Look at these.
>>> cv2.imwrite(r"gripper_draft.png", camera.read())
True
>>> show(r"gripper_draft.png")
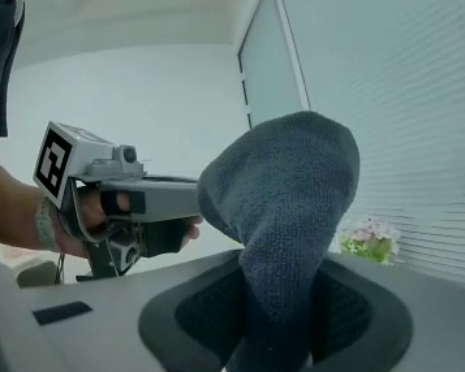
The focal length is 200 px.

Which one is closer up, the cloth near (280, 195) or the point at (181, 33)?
The cloth near (280, 195) is the nearer one.
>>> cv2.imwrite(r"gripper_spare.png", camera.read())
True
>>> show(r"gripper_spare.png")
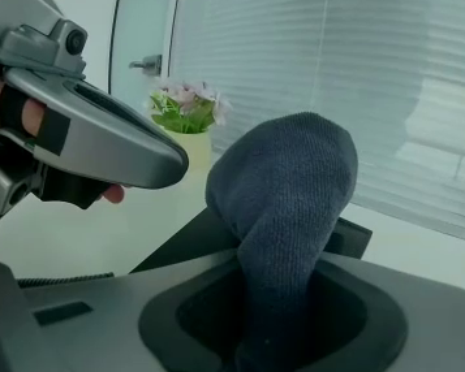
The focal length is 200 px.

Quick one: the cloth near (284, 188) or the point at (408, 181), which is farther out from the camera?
It's the point at (408, 181).
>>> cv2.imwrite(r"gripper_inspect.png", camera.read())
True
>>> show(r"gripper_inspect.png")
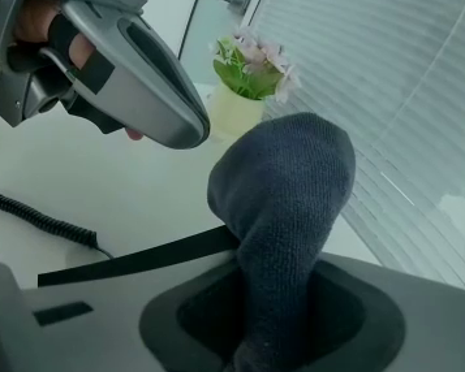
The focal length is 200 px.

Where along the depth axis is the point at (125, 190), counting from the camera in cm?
Roughly 23.7 centimetres.
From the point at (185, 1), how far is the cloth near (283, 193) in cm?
~162.0 centimetres
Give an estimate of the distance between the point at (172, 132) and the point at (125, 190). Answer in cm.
Approximately 16.2 centimetres.
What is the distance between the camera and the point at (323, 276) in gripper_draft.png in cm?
About 7.6 centimetres.
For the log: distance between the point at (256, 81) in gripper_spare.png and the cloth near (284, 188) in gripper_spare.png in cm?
That's roughly 42.7 centimetres.
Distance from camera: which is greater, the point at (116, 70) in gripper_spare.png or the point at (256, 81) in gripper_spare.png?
The point at (116, 70) in gripper_spare.png is further.
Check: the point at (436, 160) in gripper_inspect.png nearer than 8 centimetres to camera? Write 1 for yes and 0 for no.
0
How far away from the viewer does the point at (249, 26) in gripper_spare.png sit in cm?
Close to 38.8 centimetres.
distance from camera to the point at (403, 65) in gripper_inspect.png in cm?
It's about 19.9 centimetres away.
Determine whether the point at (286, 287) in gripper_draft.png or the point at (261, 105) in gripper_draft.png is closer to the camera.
It's the point at (286, 287) in gripper_draft.png.
